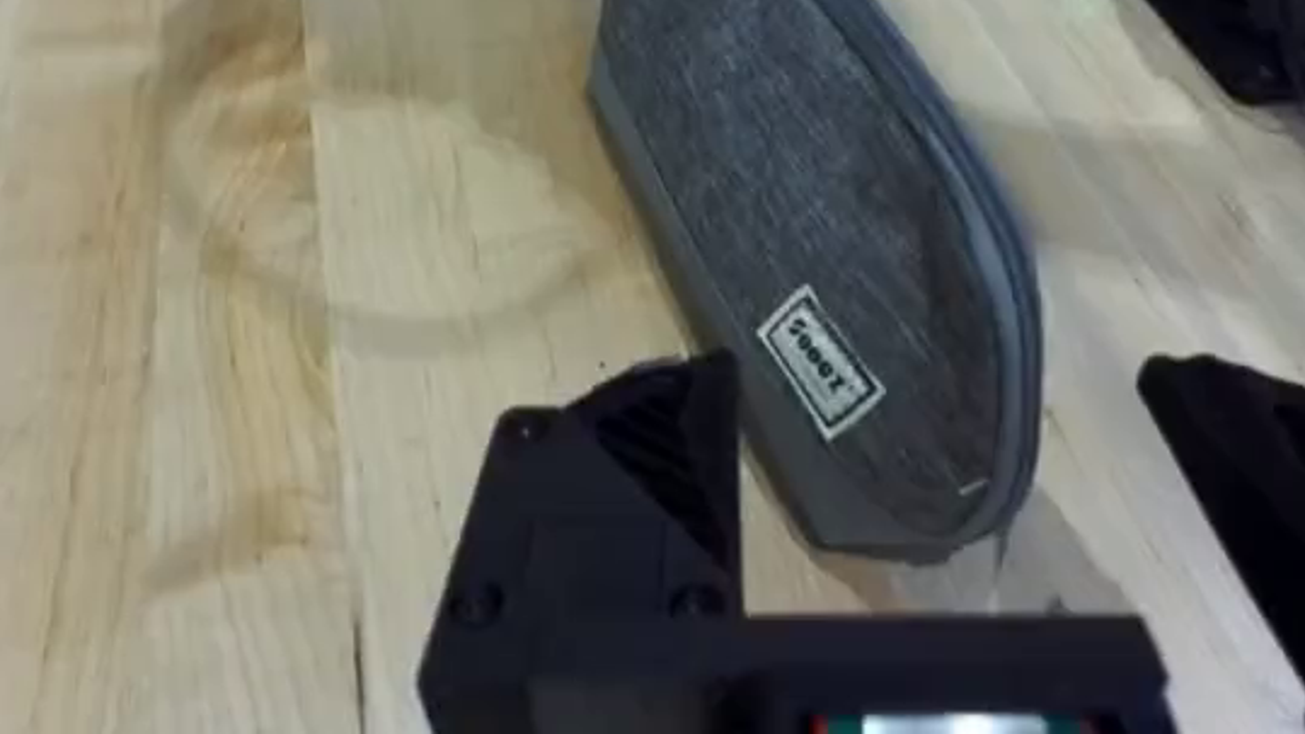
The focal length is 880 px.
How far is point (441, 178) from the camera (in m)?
0.301
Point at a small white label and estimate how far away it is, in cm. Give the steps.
Pixel: (819, 367)
Edges: (778, 308), (857, 418)
Apparent span = √((857 − 778)² + (418 − 308)²) = 135 px
True span ≈ 3.6 cm
Distance = focal length × true span / apparent span = 880 × 3.6 / 135 = 23.5 cm
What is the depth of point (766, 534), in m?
0.246
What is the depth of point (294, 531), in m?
0.227
